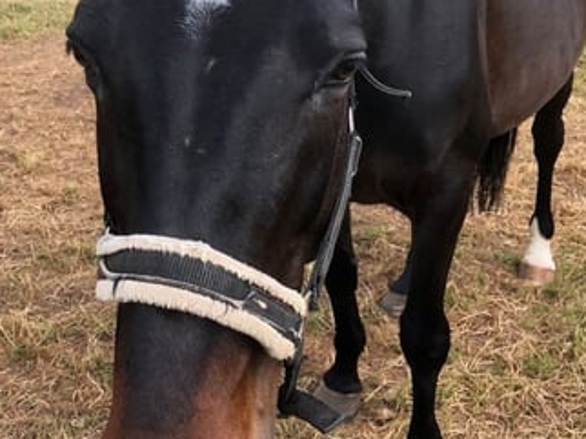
<question>At what distance from the camera does the white fleece noseband at x=201, y=288 appear?</question>
<answer>It's about 86.5 cm away.</answer>
<question>Estimate the camera's range to pixel x=213, y=173.</question>
<answer>Pixel x=213, y=173 sits about 88.1 cm away.</answer>
<question>Please give distance of pixel x=177, y=141 from the white fleece noseband at x=201, y=288.</question>
<answer>The distance is about 13.5 cm.</answer>
<question>What's the z-distance of pixel x=117, y=68 from the camera?</question>
<answer>92.1 cm.</answer>
<question>Is it more than 200 cm from the camera to pixel x=177, y=141?</question>
<answer>no</answer>
